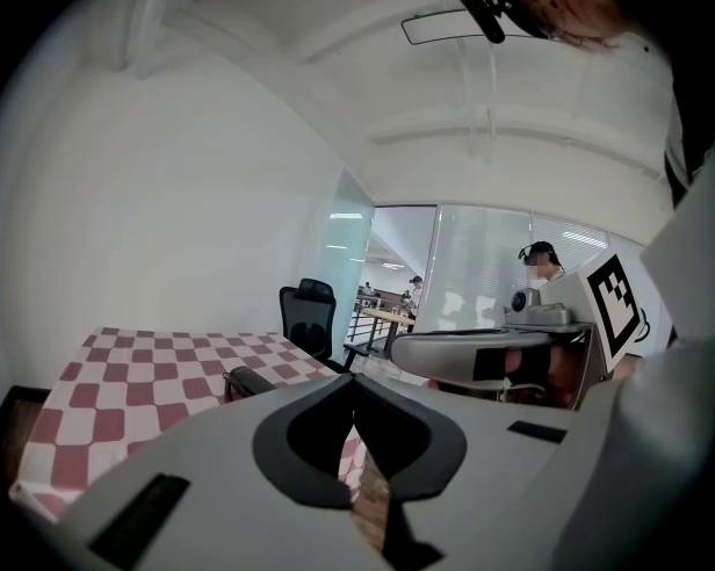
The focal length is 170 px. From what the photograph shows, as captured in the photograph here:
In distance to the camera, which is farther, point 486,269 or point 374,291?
point 374,291

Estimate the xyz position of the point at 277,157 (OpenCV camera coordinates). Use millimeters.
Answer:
(-641, -1058, 1174)

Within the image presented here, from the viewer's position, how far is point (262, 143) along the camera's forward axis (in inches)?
40.72

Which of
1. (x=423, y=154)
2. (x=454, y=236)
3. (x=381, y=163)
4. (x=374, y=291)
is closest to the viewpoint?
(x=454, y=236)

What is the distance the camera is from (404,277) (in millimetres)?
3478

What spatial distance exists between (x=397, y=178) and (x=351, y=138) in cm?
84.6

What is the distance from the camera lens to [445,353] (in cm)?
9.7

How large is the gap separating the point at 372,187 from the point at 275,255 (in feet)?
5.986

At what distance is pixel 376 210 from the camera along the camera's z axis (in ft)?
8.483

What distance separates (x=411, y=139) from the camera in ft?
7.105

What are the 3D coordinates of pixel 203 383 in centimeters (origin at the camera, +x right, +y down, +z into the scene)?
(-38.6, 24.8, 31.7)

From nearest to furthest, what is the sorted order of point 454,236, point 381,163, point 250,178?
point 250,178 < point 454,236 < point 381,163

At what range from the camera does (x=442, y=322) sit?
6.140 ft

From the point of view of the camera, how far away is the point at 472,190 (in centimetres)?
178.9

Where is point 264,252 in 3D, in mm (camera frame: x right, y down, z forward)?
(-749, -269, 1293)

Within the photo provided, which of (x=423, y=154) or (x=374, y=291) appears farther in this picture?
(x=374, y=291)

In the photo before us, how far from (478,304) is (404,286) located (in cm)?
183.0

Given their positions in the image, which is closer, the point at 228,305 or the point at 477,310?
the point at 228,305

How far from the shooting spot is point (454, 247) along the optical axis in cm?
188.6

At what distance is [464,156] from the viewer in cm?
182.3

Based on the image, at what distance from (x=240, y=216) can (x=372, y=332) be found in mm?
2724

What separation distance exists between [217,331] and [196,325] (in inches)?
6.39

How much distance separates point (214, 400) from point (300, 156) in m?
1.798
